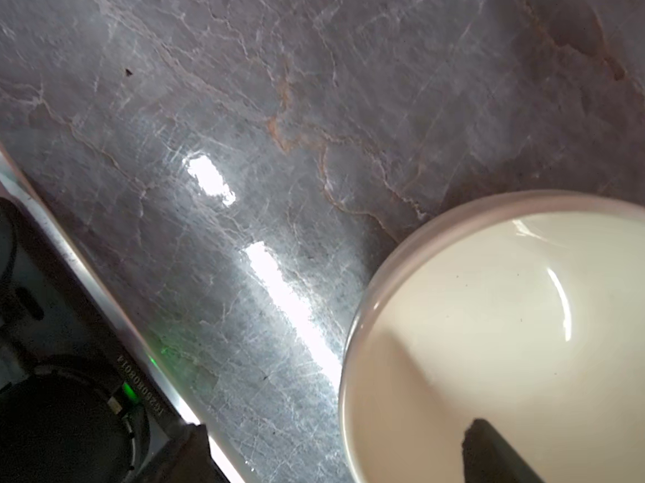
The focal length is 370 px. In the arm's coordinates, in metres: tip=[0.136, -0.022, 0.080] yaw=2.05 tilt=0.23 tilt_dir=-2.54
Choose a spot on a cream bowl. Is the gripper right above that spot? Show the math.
Cream bowl: at (551, 315)
Where the gripper would land: (337, 408)
Offset right in the image: about 0.091 m
Offset up in the image: about -0.002 m
Image right, in the arm's axes = (cos(yaw), sin(yaw)) = (cos(2.05), sin(2.05)) = (-0.461, 0.887)
Image up, in the arm's axes = (-sin(yaw), cos(yaw)) = (-0.887, -0.461)
Move = offset right * image right + offset up * image up = 0.091 * (-0.461, 0.887) + (-0.002) * (-0.887, -0.461) = (-0.040, 0.082) m
Target = tip + move = (0.136, -0.022) + (-0.040, 0.082) = (0.096, 0.060) m
Length of the move = sqrt((-0.040)^2 + 0.082^2) = 0.091 m
Lined up (within 0.02 m)? 0.091 >= 0.02, so no
